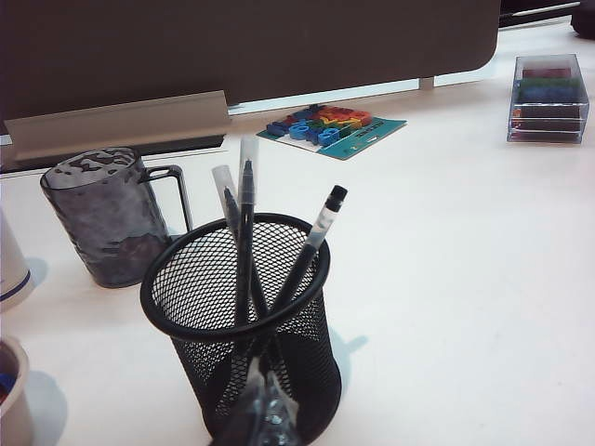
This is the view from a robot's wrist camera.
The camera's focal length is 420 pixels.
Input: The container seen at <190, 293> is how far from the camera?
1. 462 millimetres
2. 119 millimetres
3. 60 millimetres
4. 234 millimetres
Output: 4
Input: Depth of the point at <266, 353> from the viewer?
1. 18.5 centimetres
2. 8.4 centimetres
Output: 1
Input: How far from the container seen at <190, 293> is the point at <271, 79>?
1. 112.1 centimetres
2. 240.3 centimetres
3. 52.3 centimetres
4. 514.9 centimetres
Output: 3
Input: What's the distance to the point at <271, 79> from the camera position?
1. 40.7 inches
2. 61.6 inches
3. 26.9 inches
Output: 3
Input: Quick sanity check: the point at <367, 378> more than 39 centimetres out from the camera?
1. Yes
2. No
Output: 2
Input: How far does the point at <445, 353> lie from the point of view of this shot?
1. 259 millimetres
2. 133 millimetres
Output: 1
